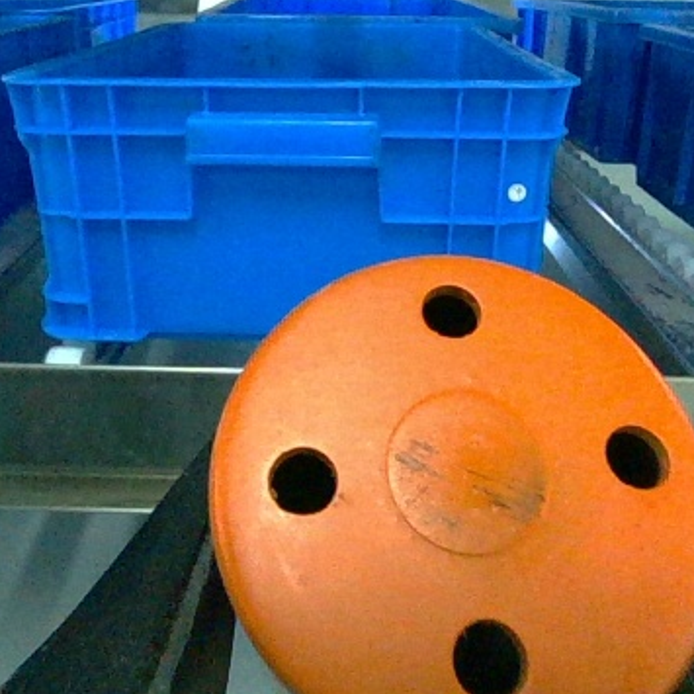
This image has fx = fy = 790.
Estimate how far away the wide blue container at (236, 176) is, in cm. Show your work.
Physical size ≈ 29.7 cm
Edges: (40, 207), (562, 125)
Apparent size = sqrt((562 - 40)^2 + (207 - 125)^2) = 528 px
Depth = focal length * physical size / apparent size = 790 * 29.7 / 528 = 44.4 cm
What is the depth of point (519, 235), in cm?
45.5
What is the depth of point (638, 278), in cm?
56.7
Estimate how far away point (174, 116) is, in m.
0.421
